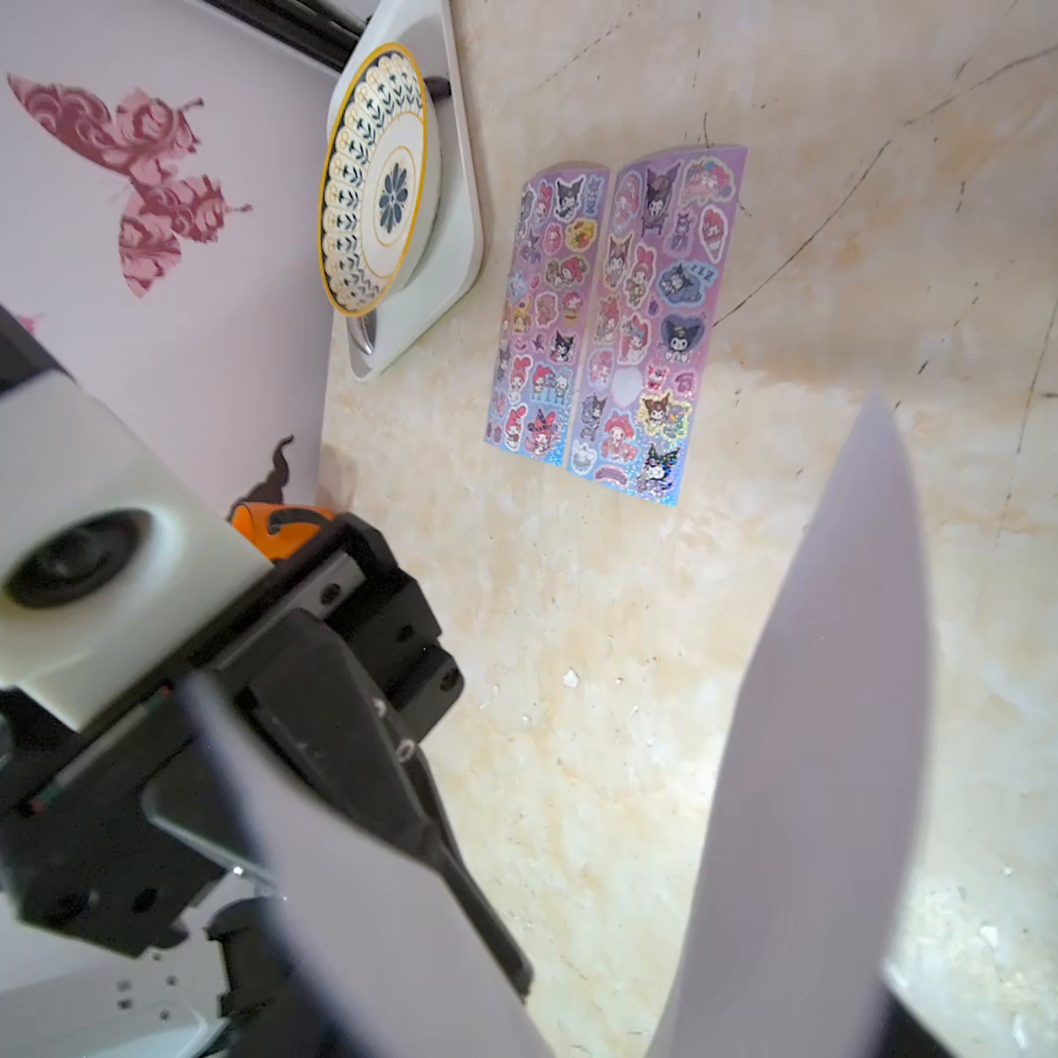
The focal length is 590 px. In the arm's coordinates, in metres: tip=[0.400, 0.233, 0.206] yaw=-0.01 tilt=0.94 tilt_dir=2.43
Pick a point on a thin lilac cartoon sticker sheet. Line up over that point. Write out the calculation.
Thin lilac cartoon sticker sheet: pixel (555, 248)
Spot straight below the gripper: (936, 686)
Error right in the picture: about -0.204 m
Error up in the picture: about 0.230 m
Picture right, in the arm's axes = (cos(yaw), sin(yaw)) = (cos(-0.01), sin(-0.01)) = (1.000, -0.010)
Picture up, in the arm's axes = (-sin(yaw), cos(yaw)) = (0.010, 1.000)
Move = error right * picture right + error up * picture up = -0.204 * (1.000, -0.010) + 0.230 * (0.010, 1.000) = (-0.202, 0.232) m
Goal = tip + move = (0.400, 0.233) + (-0.202, 0.232) = (0.198, 0.465) m
Distance to move = sqrt((-0.202)^2 + 0.232^2) = 0.308 m
Already lined up (within 0.02 m)? 0.308 >= 0.02, so no
